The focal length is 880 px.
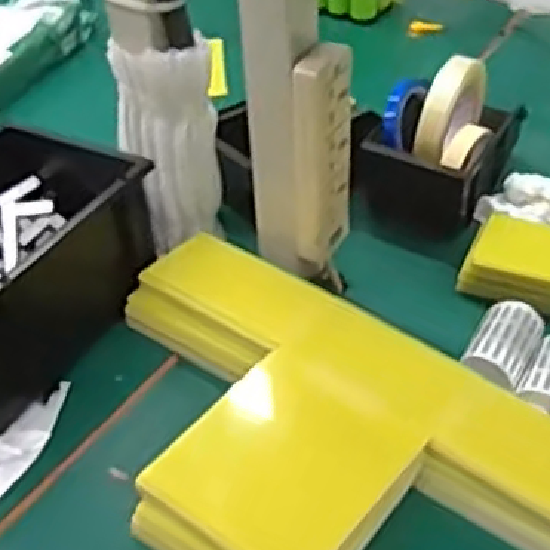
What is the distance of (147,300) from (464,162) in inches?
11.94

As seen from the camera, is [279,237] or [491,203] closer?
[279,237]

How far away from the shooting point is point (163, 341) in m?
0.728

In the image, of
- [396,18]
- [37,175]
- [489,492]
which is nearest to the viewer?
[489,492]

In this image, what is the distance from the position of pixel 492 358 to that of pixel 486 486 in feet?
0.355

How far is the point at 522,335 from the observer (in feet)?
2.173

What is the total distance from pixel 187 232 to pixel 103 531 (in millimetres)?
283

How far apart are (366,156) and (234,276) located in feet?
0.626

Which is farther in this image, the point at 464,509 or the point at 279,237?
the point at 279,237

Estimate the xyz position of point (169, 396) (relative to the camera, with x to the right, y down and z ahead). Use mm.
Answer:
(-81, 96, 694)

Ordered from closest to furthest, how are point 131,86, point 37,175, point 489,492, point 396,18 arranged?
1. point 489,492
2. point 131,86
3. point 37,175
4. point 396,18

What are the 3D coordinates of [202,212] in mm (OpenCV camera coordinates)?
(-62, -53, 775)

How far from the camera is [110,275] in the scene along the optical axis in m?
0.719

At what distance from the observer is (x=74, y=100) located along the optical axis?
1199mm

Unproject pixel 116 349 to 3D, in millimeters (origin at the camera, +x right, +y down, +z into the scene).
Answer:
(-128, 61, 728)

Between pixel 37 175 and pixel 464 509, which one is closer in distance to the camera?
pixel 464 509

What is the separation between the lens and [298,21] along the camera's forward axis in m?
0.637

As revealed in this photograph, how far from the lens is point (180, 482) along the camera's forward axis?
1.922 ft

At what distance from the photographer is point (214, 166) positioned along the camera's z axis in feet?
2.482

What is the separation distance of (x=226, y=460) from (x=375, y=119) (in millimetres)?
379

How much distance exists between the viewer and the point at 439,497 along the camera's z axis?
0.592 metres

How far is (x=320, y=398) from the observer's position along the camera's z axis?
0.623 meters

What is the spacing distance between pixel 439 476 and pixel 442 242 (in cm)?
27.5
